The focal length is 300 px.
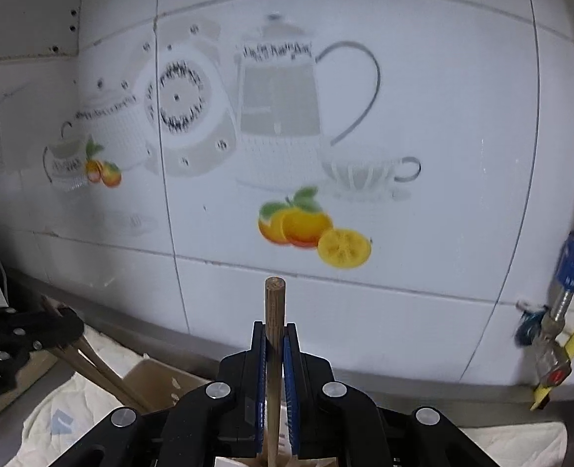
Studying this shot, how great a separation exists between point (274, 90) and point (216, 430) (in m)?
0.228

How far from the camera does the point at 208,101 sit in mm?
239

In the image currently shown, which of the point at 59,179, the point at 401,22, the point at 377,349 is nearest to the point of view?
the point at 401,22

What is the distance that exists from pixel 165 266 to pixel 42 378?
368 mm

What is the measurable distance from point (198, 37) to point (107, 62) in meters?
0.117

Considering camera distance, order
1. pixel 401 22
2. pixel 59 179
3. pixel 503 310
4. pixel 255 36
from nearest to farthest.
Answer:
pixel 401 22
pixel 255 36
pixel 503 310
pixel 59 179

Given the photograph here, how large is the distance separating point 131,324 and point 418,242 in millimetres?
363

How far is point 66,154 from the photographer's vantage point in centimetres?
30.6

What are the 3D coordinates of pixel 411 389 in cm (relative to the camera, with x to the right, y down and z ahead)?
(13.7, 16.3, 27.5)

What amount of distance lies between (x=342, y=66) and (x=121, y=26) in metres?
0.230

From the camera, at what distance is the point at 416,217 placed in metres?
0.229

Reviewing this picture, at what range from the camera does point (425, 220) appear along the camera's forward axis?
0.227 metres

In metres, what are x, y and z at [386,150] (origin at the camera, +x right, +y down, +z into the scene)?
(0.076, -0.063, 0.217)

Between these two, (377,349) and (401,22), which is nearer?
(401,22)

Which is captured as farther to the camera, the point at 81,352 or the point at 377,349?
the point at 377,349

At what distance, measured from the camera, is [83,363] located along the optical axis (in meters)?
0.184

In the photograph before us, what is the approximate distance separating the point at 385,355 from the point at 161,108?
329mm

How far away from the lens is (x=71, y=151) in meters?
0.303

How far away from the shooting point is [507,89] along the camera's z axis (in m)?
0.168

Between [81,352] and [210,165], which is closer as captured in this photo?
[81,352]

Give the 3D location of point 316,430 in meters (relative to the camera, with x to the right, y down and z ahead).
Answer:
(0.008, 0.048, 0.063)

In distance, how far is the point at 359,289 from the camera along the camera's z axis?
0.267 metres

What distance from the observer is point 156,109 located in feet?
0.832
